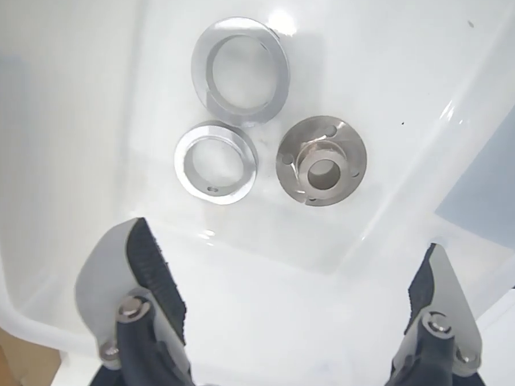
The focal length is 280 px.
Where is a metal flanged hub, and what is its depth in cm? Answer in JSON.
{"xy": [322, 154], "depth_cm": 14.9}
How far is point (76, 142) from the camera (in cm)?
16.5
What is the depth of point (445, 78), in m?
0.148
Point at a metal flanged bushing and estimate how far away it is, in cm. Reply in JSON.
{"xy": [228, 28], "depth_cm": 12.6}
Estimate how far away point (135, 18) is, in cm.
13.3
